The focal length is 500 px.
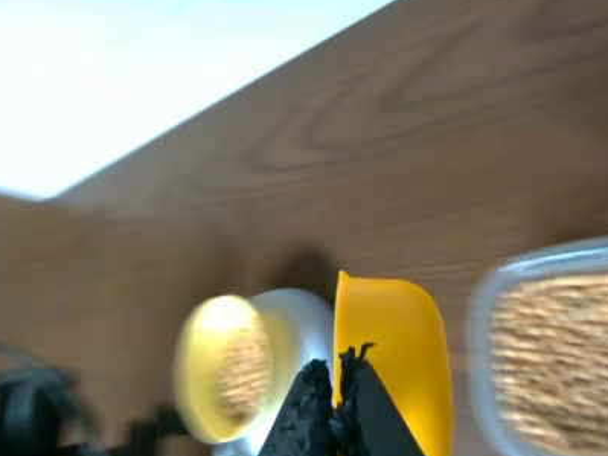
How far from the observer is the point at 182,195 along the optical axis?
689 mm

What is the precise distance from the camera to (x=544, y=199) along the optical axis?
33.8 centimetres

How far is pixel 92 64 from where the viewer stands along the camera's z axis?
1.934 feet

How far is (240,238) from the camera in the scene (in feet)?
1.898

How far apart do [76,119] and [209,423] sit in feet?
1.658

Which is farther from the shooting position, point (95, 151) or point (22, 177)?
point (22, 177)

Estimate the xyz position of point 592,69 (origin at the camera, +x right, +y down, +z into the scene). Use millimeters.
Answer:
(198, -109, 331)

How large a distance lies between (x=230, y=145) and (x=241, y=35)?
0.144 metres

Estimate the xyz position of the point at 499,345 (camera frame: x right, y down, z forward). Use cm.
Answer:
(11.1, 6.7, 27.7)

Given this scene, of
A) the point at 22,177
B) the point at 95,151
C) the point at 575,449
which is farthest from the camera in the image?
the point at 22,177

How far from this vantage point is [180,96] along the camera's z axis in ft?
2.152

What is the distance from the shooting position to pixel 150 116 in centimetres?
71.7

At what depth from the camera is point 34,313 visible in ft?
3.374

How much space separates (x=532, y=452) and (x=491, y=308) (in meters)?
0.076

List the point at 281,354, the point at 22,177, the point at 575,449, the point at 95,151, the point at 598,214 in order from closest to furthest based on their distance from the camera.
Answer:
the point at 575,449
the point at 598,214
the point at 281,354
the point at 95,151
the point at 22,177

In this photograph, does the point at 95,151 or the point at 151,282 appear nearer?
the point at 151,282

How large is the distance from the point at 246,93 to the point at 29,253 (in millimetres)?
700

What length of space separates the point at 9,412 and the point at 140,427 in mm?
125

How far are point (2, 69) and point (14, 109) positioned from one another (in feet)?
0.358

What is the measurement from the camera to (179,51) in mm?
557

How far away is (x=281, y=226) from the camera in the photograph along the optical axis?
1.737 ft

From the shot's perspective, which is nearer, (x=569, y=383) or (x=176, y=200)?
(x=569, y=383)

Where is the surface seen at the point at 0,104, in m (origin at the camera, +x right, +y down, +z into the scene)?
(-0.416, -0.170, 0.688)
